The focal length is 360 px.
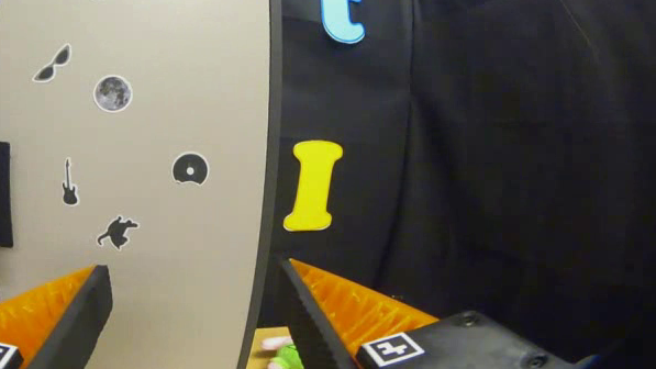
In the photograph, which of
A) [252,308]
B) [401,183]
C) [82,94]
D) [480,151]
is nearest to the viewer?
[82,94]

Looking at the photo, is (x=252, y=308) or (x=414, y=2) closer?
(x=252, y=308)

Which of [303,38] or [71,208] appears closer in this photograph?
[71,208]

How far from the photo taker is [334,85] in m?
0.45

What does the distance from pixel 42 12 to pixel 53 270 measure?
165 mm

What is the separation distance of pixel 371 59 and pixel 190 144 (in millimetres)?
368

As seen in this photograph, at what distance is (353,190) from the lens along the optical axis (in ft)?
1.60

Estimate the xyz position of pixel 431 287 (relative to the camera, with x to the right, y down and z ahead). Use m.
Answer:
(0.152, 0.161, 0.461)

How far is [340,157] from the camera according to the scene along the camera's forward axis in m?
0.47

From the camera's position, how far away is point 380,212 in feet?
1.69

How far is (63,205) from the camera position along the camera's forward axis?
14.3 centimetres

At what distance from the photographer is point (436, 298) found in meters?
0.45

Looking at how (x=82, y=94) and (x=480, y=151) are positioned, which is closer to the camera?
(x=82, y=94)

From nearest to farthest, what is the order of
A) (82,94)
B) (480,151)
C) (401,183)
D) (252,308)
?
(82,94), (252,308), (480,151), (401,183)

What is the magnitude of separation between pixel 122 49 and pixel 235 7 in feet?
0.23

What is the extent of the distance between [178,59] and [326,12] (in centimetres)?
33.1

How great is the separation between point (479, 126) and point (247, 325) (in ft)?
1.15

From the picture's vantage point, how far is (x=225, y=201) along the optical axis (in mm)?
183

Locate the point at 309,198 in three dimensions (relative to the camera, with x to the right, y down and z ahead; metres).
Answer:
(-0.023, 0.020, 0.459)

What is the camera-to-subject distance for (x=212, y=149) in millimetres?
175

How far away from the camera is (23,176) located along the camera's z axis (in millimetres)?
130

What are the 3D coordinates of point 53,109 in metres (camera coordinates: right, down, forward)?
(-0.133, -0.038, 0.132)

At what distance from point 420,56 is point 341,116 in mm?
168
